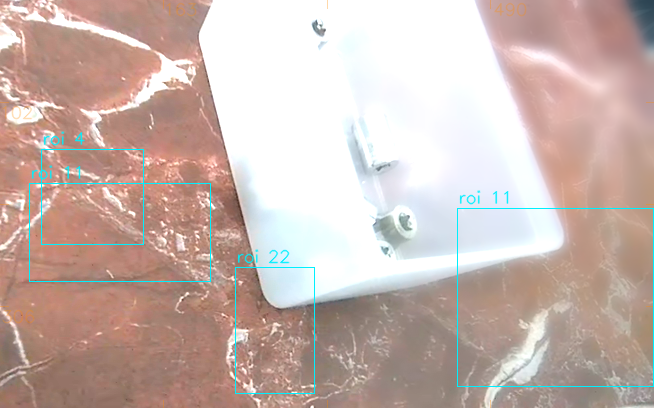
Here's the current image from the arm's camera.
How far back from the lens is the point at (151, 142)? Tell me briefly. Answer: Around 22.4 centimeters.
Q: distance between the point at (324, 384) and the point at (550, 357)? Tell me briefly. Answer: About 16.9 centimeters, straight-line.
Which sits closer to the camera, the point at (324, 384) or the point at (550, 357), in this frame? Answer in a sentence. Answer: The nearer one is the point at (324, 384).
